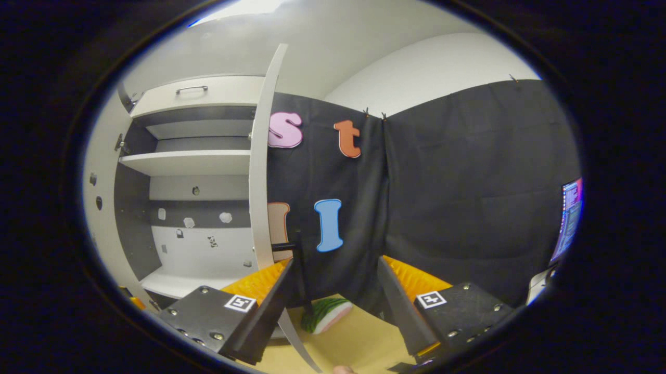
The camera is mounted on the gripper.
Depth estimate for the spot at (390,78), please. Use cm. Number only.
98.7

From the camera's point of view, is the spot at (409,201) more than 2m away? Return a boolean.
false

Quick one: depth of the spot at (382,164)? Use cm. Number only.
96.6

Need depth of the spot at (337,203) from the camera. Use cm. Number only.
84.8

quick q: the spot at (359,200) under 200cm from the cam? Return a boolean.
true

